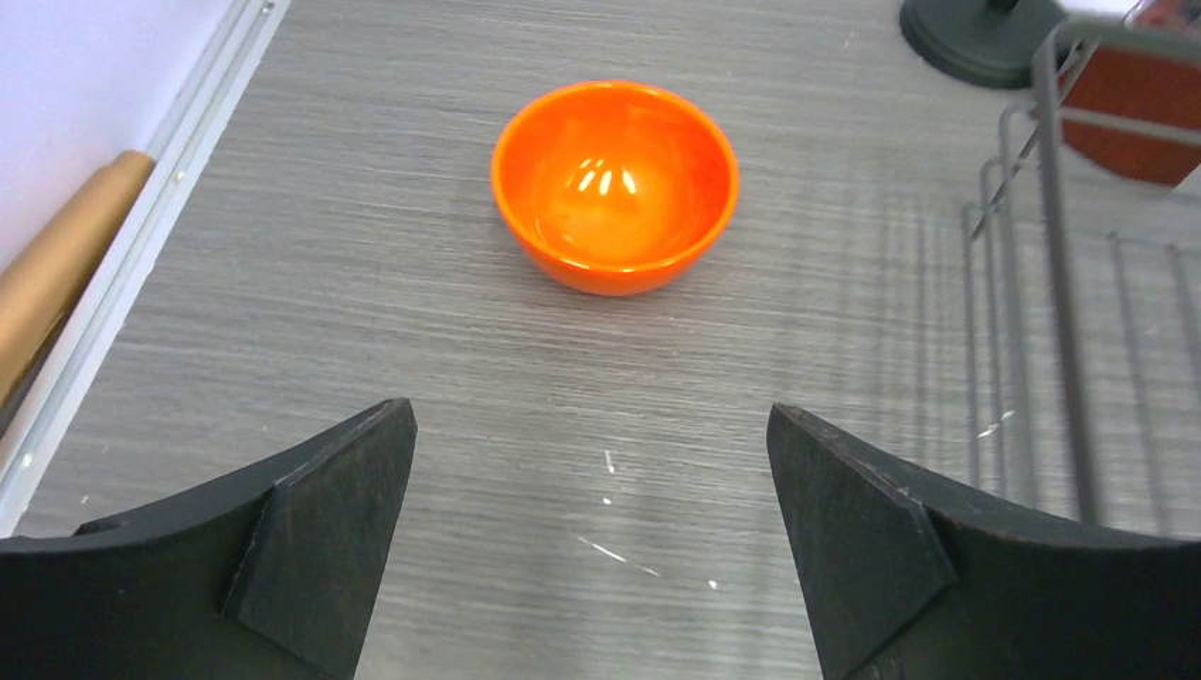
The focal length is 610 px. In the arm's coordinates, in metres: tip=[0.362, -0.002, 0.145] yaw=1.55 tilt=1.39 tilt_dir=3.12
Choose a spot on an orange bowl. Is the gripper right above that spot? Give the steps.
Orange bowl: at (615, 163)
Where the gripper would land: (580, 533)
Gap right in the image ≈ 0.014 m
Gap up in the image ≈ 0.174 m
Image right, in the arm's axes = (cos(yaw), sin(yaw)) = (cos(1.55), sin(1.55)) = (0.021, 1.000)
Image up, in the arm's axes = (-sin(yaw), cos(yaw)) = (-1.000, 0.021)
Move = gap right × image right + gap up × image up = 0.014 × (0.021, 1.000) + 0.174 × (-1.000, 0.021) = (-0.174, 0.018) m
Target = tip + move = (0.362, -0.002) + (-0.174, 0.018) = (0.188, 0.016) m
Distance to move = √((-0.174)² + 0.018²) = 0.175 m
Lined up (within 0.02 m)? 0.175 ≥ 0.02, so no
